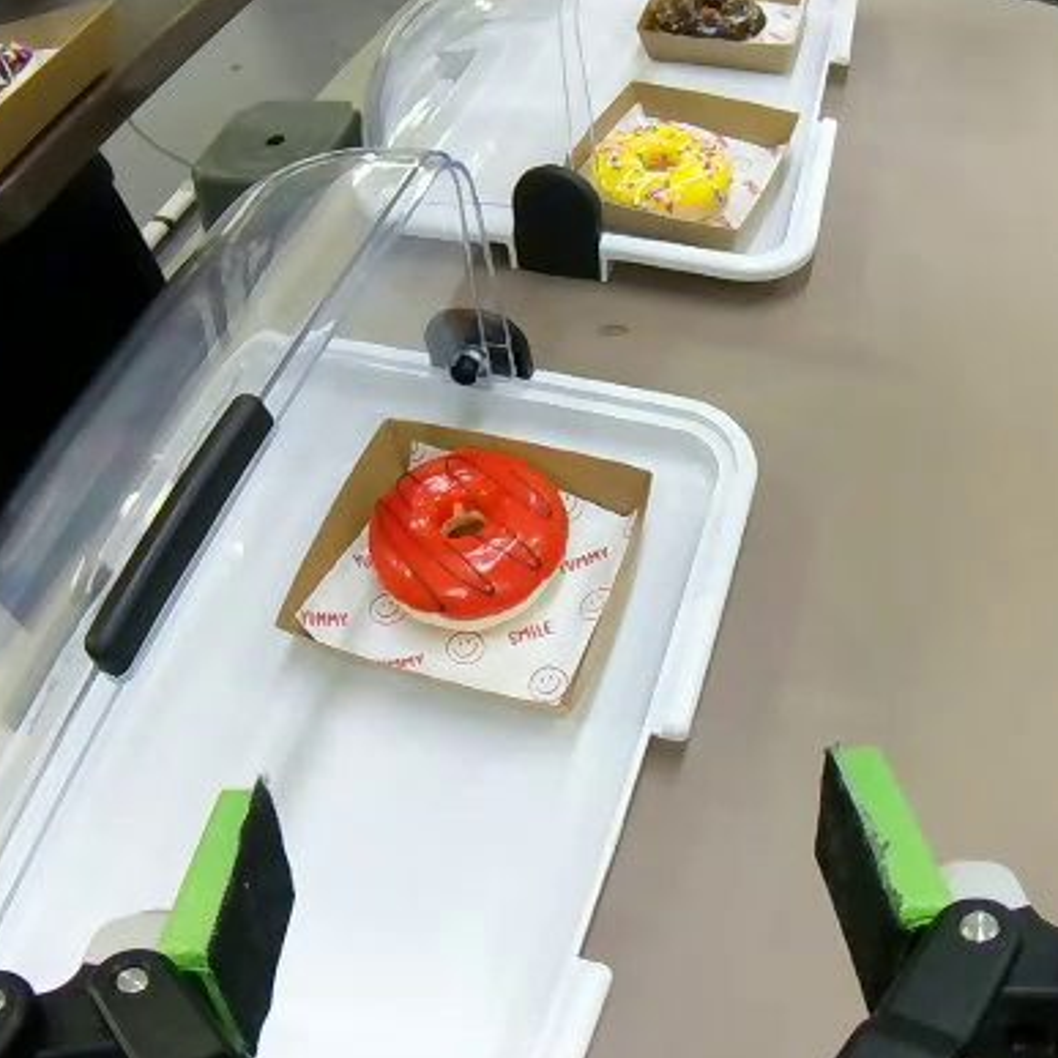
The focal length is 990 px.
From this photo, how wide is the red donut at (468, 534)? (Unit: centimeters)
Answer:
9.1 centimeters
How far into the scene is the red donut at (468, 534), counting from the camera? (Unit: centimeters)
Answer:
45.5 centimeters
